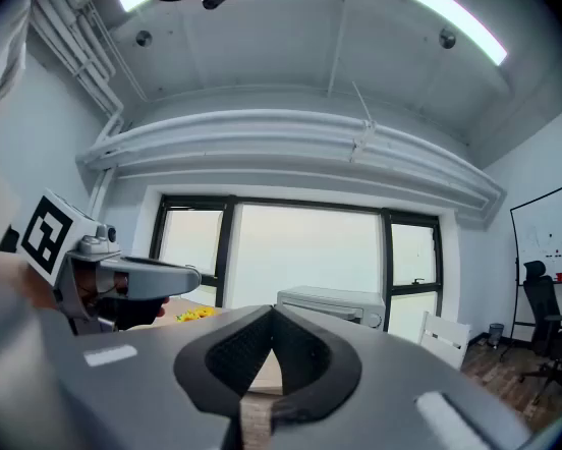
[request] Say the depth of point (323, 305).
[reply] About 51 centimetres.
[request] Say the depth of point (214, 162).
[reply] About 133 centimetres.
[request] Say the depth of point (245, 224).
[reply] About 154 centimetres.
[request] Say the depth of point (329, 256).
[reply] About 149 centimetres.
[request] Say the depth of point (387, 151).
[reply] About 101 centimetres.
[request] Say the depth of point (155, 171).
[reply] About 129 centimetres.
